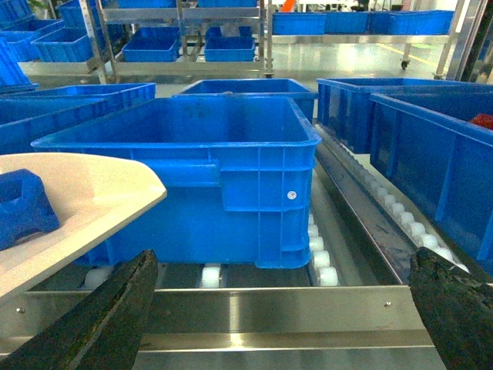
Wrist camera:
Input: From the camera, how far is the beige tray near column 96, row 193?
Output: 30.3 cm
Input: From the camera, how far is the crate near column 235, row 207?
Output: 34.8 cm
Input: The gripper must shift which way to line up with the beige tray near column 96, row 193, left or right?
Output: left
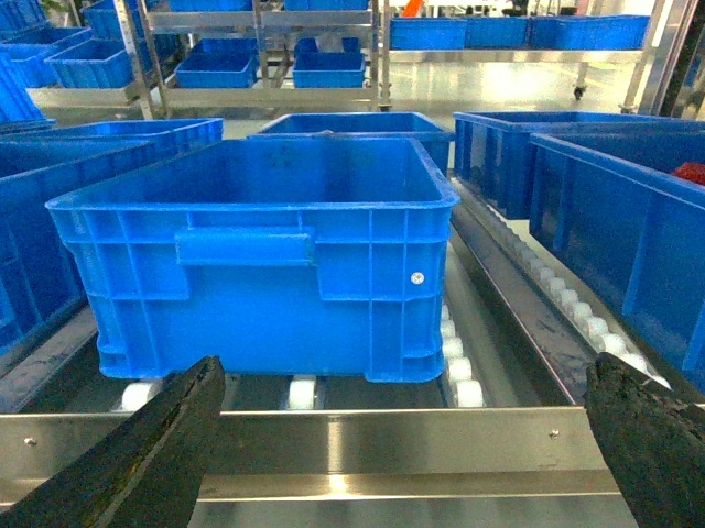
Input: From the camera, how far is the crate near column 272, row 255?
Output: 32.2 cm
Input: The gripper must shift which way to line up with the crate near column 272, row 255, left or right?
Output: left
